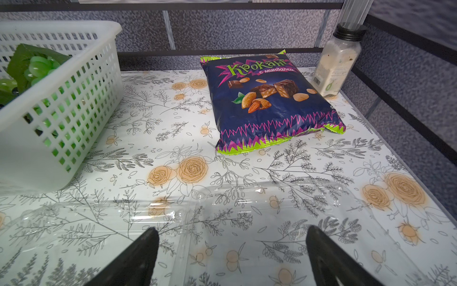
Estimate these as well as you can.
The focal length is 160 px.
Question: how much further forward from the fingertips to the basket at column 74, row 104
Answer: Around 11.7 cm to go.

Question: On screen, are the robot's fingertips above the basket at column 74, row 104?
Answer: No.

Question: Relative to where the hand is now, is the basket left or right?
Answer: left

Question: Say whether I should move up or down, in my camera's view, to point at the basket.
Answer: Up, in the image.

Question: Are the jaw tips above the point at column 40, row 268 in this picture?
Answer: Yes.

